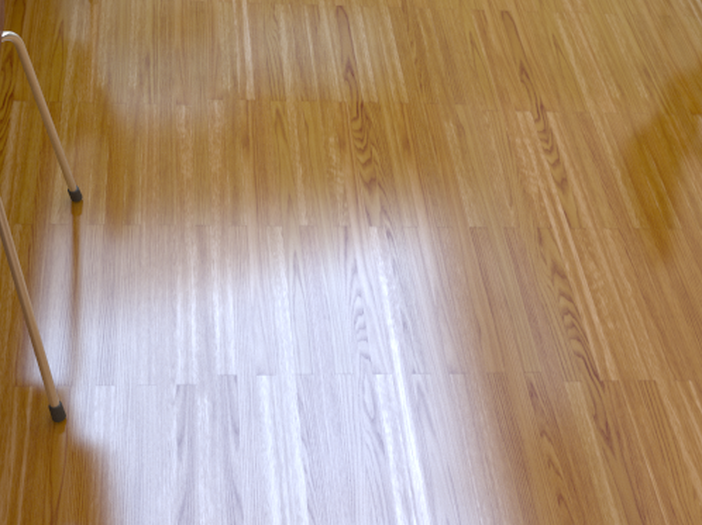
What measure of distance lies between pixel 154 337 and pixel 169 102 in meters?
0.51

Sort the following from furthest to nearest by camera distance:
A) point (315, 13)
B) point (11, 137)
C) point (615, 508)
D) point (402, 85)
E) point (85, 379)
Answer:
1. point (315, 13)
2. point (402, 85)
3. point (11, 137)
4. point (85, 379)
5. point (615, 508)

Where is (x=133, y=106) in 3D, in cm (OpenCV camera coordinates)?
(-36, -26, 209)

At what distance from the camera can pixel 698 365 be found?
174 cm

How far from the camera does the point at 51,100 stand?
2.09 m

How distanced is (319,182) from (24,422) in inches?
23.4

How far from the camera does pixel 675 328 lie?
5.87 ft

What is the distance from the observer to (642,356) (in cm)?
175

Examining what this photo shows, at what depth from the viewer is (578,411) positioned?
1680mm

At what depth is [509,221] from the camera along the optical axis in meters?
1.93

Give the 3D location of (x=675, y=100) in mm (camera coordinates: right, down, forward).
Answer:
(575, -287, 2165)

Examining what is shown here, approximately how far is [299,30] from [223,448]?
3.01ft

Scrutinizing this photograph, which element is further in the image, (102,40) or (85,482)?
(102,40)

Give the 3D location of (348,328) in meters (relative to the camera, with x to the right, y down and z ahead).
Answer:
(0.00, 0.09, 1.77)

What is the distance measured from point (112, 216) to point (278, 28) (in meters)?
0.55

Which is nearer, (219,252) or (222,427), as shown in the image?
(222,427)

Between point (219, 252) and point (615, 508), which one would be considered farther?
point (219, 252)

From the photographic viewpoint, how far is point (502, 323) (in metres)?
1.79

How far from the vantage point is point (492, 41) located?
7.43 feet

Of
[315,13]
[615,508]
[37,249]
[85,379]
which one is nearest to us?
[615,508]

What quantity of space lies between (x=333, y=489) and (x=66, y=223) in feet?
2.00

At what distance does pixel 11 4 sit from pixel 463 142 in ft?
2.83

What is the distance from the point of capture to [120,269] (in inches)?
72.2
